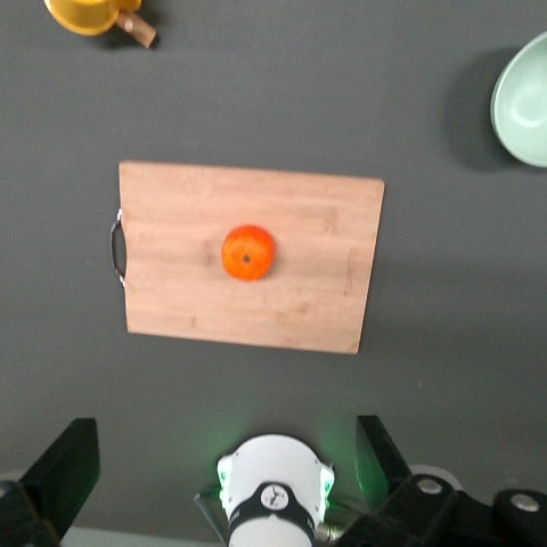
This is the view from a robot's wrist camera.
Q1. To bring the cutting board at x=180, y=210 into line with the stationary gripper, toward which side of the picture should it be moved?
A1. Right.

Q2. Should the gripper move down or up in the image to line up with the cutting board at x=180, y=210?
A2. Up.

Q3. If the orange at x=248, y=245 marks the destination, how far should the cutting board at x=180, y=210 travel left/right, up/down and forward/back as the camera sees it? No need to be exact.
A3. Right by 3 inches / down by 2 inches / back by 2 inches.

